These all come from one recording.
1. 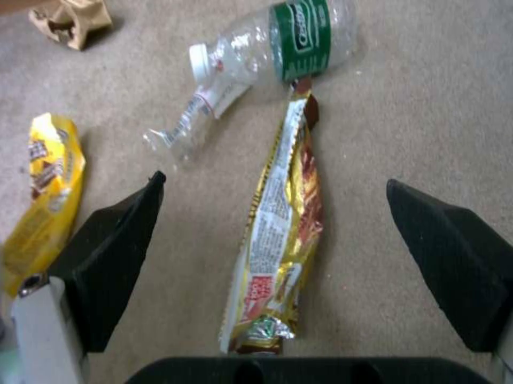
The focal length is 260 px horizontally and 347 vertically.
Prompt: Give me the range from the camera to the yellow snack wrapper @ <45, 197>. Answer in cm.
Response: It's 32.1 cm away.

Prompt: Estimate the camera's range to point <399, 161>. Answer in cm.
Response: About 21.7 cm from the camera.

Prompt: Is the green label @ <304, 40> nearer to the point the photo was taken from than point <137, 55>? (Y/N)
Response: Y

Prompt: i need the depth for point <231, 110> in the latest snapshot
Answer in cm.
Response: About 30.7 cm from the camera.

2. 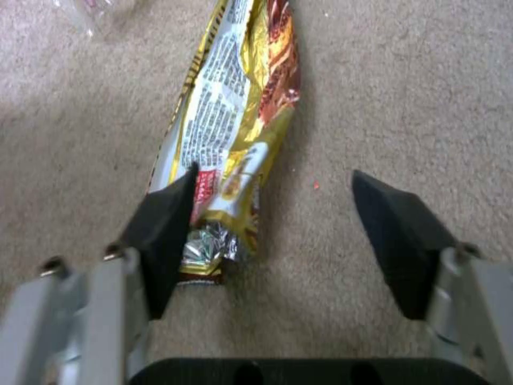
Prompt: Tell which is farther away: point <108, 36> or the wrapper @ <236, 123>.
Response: It would be point <108, 36>.

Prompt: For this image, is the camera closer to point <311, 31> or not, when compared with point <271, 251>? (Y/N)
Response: N

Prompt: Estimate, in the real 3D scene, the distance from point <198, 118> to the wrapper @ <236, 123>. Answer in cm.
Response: Approximately 2.4 cm.

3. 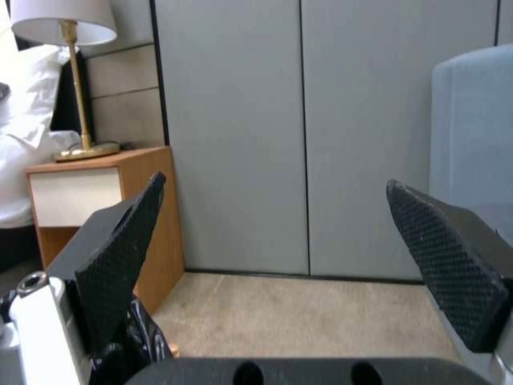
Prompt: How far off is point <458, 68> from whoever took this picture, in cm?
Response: About 64.3 cm.

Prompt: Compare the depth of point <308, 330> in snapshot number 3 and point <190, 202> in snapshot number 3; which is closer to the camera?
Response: The nearer one is point <308, 330> in snapshot number 3.

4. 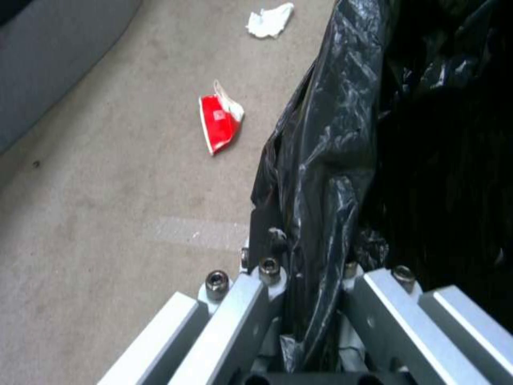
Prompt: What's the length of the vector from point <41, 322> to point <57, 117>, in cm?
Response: I'd say 45.2 cm.

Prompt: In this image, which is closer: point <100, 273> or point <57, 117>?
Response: The closer one is point <100, 273>.

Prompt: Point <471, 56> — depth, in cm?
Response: It's roughly 16.7 cm from the lens.

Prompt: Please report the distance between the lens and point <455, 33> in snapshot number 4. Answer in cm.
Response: Its depth is about 16.5 cm.

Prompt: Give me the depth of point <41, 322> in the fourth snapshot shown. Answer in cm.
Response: 45.4 cm or so.

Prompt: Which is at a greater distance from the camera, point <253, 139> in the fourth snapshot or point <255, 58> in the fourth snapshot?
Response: It would be point <255, 58> in the fourth snapshot.

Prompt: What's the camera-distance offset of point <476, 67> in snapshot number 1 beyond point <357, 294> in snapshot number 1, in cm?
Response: 4.1 cm, approximately.

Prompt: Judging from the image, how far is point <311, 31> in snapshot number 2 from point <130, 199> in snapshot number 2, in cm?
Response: Looks like 15.5 cm.

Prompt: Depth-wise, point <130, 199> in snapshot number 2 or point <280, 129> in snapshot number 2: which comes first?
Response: I'd say point <280, 129> in snapshot number 2.

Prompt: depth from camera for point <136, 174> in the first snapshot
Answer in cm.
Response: Point <136, 174> in the first snapshot sits about 29.8 cm away.

